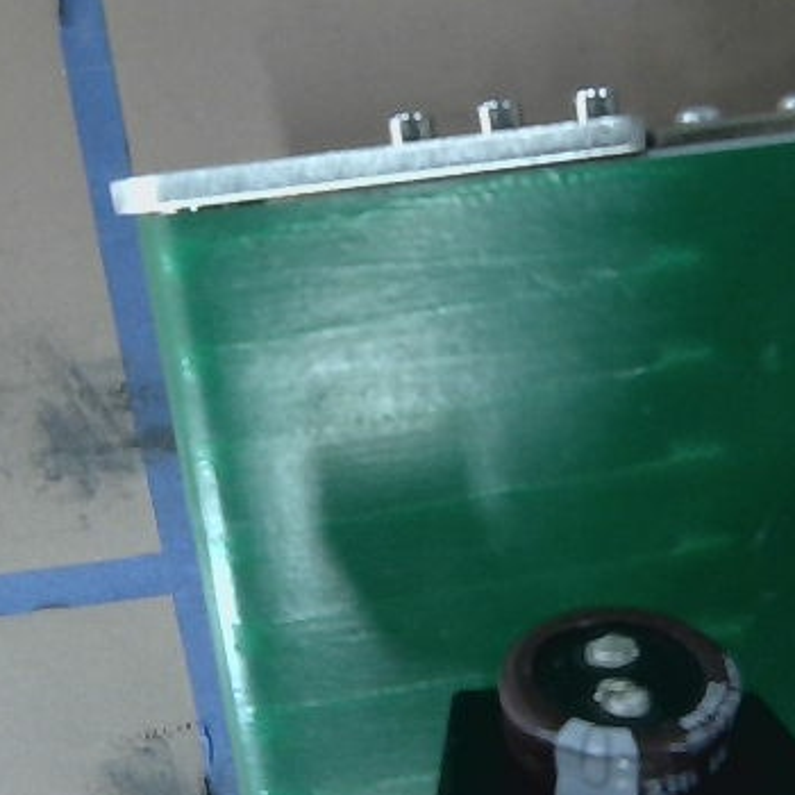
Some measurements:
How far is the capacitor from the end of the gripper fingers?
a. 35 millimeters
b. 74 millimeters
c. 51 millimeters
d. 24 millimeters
a

